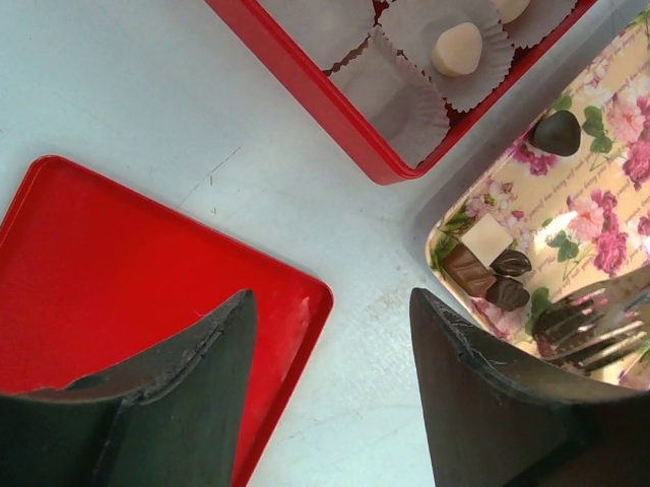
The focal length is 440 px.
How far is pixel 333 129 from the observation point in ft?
0.906

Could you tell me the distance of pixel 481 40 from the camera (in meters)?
0.284

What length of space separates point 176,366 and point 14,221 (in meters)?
0.246

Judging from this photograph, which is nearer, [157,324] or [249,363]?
[249,363]

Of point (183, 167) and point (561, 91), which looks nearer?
point (183, 167)

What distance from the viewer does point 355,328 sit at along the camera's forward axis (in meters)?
0.303

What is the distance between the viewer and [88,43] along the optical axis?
269mm

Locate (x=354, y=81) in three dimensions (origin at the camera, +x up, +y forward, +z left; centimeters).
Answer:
(10.7, 28.8, -2.0)

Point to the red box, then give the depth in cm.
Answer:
(310, 86), 24.7 cm

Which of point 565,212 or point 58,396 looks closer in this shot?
point 58,396

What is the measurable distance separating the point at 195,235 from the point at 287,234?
0.059 m

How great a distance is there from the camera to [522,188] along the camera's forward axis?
311mm

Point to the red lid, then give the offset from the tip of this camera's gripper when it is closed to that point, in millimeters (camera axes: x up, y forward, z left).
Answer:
(107, 294), offset (-14, 128, 139)

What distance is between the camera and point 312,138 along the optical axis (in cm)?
29.1

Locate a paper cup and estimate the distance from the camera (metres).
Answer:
(391, 96), 0.293 metres

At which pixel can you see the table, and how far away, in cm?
(56, 91), 26.8 cm

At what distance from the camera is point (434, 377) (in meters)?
0.109

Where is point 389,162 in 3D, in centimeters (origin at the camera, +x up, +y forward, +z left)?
(4.5, 24.5, -3.6)

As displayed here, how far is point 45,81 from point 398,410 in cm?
31.5

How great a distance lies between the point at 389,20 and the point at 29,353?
30.7 cm

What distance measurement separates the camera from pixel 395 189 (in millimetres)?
302
